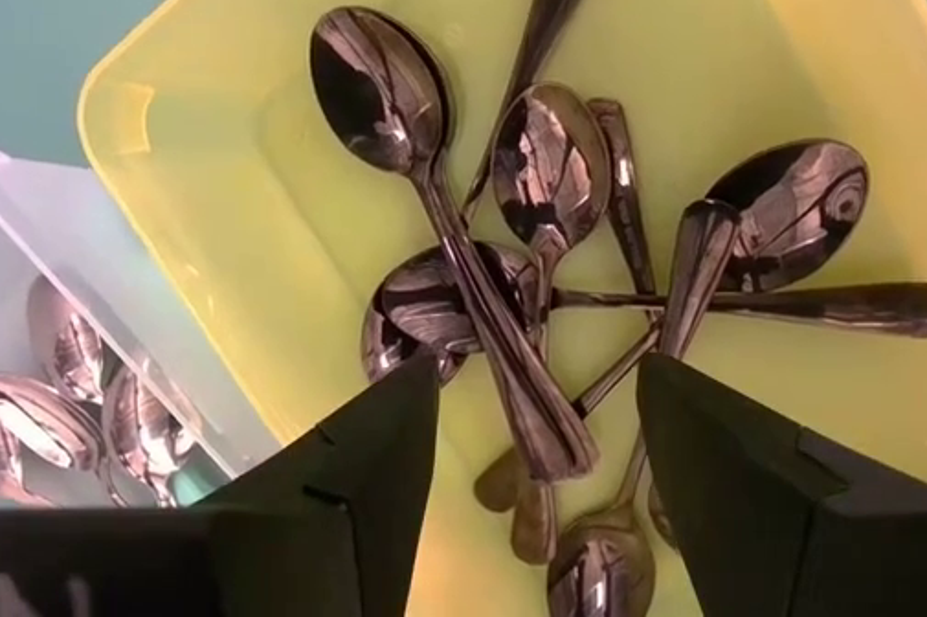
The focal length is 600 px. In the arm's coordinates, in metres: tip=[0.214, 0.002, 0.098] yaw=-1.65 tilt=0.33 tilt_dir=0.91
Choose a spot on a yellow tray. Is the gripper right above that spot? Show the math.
Yellow tray: at (759, 50)
Spot straight below the gripper: (607, 296)
Offset right in the picture ~ 0.041 m
Offset up in the picture ~ 0.074 m
Picture right, in the arm's axes = (cos(yaw), sin(yaw)) = (cos(-1.65), sin(-1.65)) = (-0.079, -0.997)
Picture up, in the arm's axes = (-sin(yaw), cos(yaw)) = (0.997, -0.079)
Move = offset right * picture right + offset up * picture up = 0.041 * (-0.079, -0.997) + 0.074 * (0.997, -0.079) = (0.071, -0.047) m
Goal = tip + move = (0.214, 0.002) + (0.071, -0.047) = (0.285, -0.045) m
Distance to move = sqrt(0.071**2 + (-0.047)**2) = 0.085 m
Lined up (within 0.02 m)? 0.085 >= 0.02, so no
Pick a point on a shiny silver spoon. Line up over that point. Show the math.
Shiny silver spoon: at (41, 415)
Spot straight below the gripper: (607, 296)
Offset right in the picture ~ -0.227 m
Offset up in the picture ~ -0.059 m
Picture right, in the arm's axes = (cos(yaw), sin(yaw)) = (cos(-1.65), sin(-1.65)) = (-0.079, -0.997)
Picture up, in the arm's axes = (-sin(yaw), cos(yaw)) = (0.997, -0.079)
Move = offset right * picture right + offset up * picture up = -0.227 * (-0.079, -0.997) + (-0.059) * (0.997, -0.079) = (-0.041, 0.231) m
Goal = tip + move = (0.214, 0.002) + (-0.041, 0.231) = (0.173, 0.233) m
Distance to move = sqrt((-0.041)**2 + 0.231**2) = 0.235 m
Lined up already (within 0.02 m)? 0.235 >= 0.02, so no
